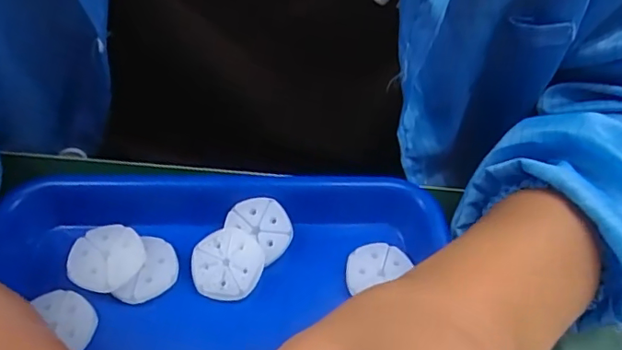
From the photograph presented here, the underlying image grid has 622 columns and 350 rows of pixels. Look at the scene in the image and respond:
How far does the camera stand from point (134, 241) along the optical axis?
0.281 metres

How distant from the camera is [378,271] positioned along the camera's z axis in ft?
0.950

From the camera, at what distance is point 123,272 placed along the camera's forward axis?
27.2 centimetres

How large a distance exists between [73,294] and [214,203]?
4.13 inches

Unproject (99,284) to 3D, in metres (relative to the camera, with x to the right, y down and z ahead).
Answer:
(-0.109, 0.056, 0.267)

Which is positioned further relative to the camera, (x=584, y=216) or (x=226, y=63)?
(x=226, y=63)

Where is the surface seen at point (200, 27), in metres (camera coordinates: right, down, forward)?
(-0.066, -0.088, 0.311)

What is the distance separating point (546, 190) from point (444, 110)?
93 mm

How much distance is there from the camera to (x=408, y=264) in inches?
11.44

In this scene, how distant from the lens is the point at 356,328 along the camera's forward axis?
0.586ft

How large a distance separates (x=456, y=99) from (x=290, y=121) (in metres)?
0.116

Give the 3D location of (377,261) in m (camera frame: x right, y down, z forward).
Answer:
(0.038, 0.048, 0.293)

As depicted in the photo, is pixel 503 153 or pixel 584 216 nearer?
pixel 584 216

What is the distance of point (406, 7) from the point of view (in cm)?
26.0

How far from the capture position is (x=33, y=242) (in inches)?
11.60

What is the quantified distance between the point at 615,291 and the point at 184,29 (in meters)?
0.265

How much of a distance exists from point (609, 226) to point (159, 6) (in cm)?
25.4

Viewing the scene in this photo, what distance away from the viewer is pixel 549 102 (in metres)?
0.306

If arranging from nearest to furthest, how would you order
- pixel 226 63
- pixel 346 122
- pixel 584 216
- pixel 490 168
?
pixel 584 216 < pixel 490 168 < pixel 226 63 < pixel 346 122

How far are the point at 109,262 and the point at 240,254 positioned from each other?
0.069 metres

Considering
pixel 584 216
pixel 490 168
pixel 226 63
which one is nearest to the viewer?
pixel 584 216

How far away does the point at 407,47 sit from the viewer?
27.1cm
